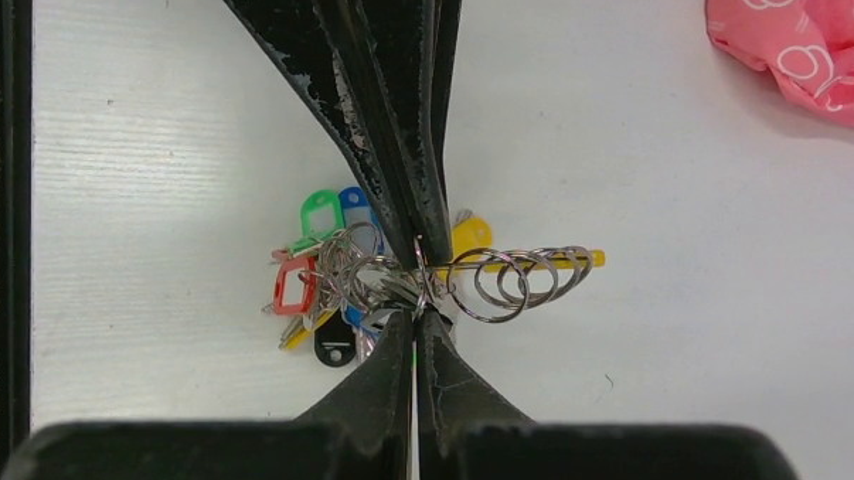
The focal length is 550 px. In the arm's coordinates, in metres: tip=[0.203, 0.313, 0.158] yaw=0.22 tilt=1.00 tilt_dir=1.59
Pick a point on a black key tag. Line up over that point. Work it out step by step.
Black key tag: pixel (333, 339)
Going straight down, the gripper lands at: (338, 315)
Offset right in the image ≈ -0.003 m
Offset up in the image ≈ -0.012 m
Image right, in the arm's axes = (cos(yaw), sin(yaw)) = (cos(0.22), sin(0.22)) = (0.976, 0.218)
Image up, in the arm's axes = (-sin(yaw), cos(yaw)) = (-0.218, 0.976)
Move = offset right · image right + offset up · image up = -0.003 · (0.976, 0.218) + (-0.012) · (-0.218, 0.976) = (0.000, -0.012) m
Goal = tip + move = (0.203, 0.313) + (0.000, -0.012) = (0.203, 0.301) m
Distance to move = √(0.000² + (-0.012)²) = 0.012 m
Lined up already (within 0.02 m)? 0.012 < 0.02, so yes
